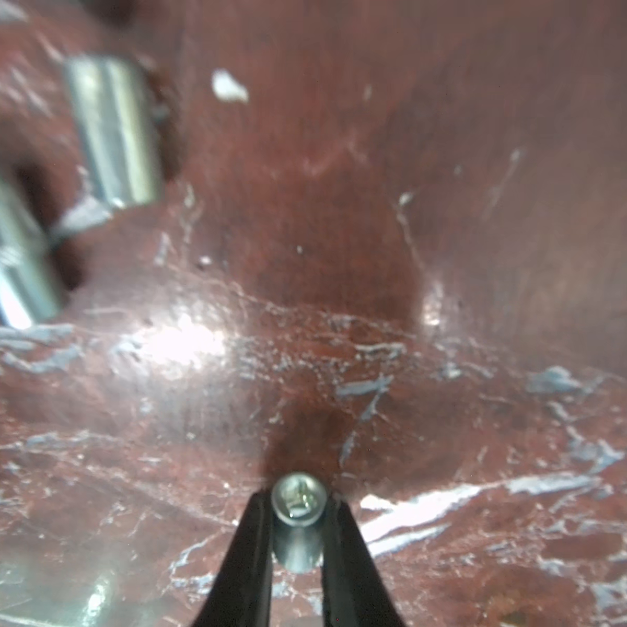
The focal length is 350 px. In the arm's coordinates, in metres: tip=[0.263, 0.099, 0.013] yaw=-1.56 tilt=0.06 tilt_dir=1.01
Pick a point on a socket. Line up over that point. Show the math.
Socket: pixel (297, 523)
Where the gripper would land: (297, 509)
Gap right in the image ≈ 0.001 m
Gap up in the image ≈ 0.003 m
Image right, in the arm's axes = (cos(yaw), sin(yaw)) = (cos(-1.56), sin(-1.56)) = (0.011, -1.000)
Image up, in the arm's axes = (-sin(yaw), cos(yaw)) = (1.000, 0.011)
Move = gap right × image right + gap up × image up = 0.001 × (0.011, -1.000) + 0.003 × (1.000, 0.011) = (0.003, -0.001) m
Target = tip + move = (0.263, 0.099) + (0.003, -0.001) = (0.266, 0.098) m
Length of the move = √(0.003² + (-0.001)²) = 0.003 m
Lined up already (within 0.02 m)? 0.003 < 0.02, so yes
